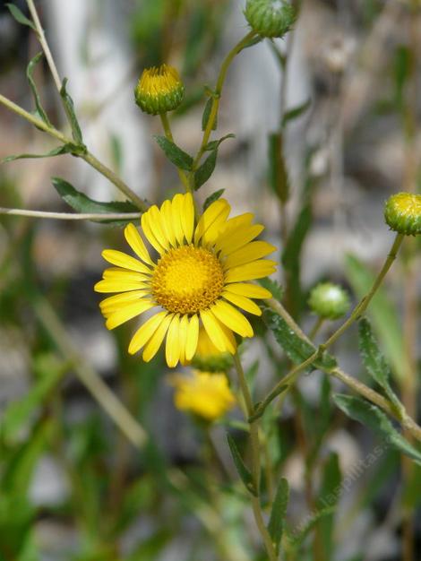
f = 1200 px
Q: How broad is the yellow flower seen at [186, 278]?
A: 0.04 meters
